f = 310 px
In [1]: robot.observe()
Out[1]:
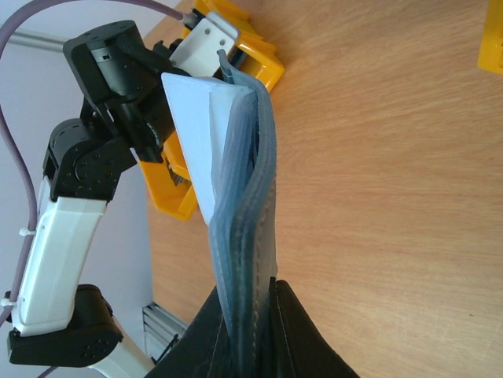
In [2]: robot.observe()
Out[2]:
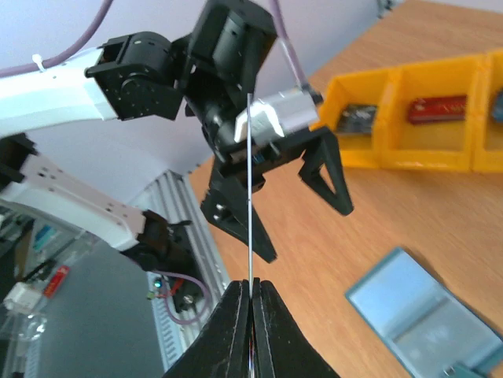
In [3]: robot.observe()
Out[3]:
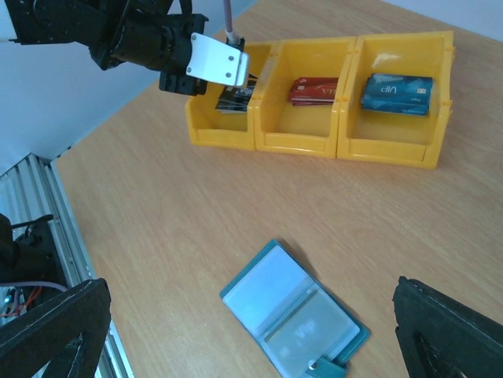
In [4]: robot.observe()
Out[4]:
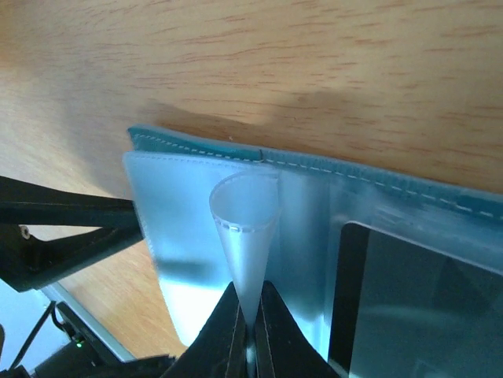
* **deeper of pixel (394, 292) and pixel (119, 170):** Pixel (119, 170)
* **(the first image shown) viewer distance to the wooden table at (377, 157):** 33.6 cm
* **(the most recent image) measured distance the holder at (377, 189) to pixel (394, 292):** 2.5 cm
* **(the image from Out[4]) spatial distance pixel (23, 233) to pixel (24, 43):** 9.4 cm
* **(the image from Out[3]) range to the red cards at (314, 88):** 50.8 cm
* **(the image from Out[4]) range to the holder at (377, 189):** 6.2 cm
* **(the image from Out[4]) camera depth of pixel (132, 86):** 10.7 cm
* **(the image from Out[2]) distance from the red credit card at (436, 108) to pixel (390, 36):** 27.7 cm
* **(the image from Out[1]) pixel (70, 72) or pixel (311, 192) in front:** Pixel (311, 192)
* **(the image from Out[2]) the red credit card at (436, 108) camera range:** 51.6 cm
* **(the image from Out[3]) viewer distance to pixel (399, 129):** 43.4 cm
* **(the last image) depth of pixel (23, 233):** 13.2 cm
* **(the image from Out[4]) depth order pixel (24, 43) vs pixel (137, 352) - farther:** Pixel (137, 352)
